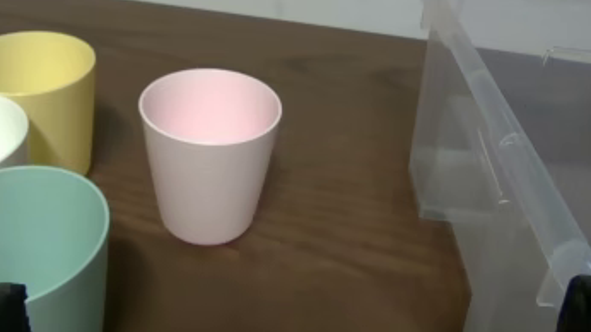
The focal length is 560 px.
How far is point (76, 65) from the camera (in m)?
0.352
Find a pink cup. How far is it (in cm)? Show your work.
Pixel: (209, 110)
Endpoints: (203, 69), (234, 237)
Apparent size = √((234 − 203)² + (237 − 69)²) = 171 px
Physical size ≈ 10.1 cm
Distance from the camera = focal length × physical size ÷ apparent size = 560 × 10.1 ÷ 171 = 33.1 cm
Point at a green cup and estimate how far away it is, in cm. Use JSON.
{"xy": [12, 228], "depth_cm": 25.4}
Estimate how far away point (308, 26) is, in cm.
61.7
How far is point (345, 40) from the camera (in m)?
0.595
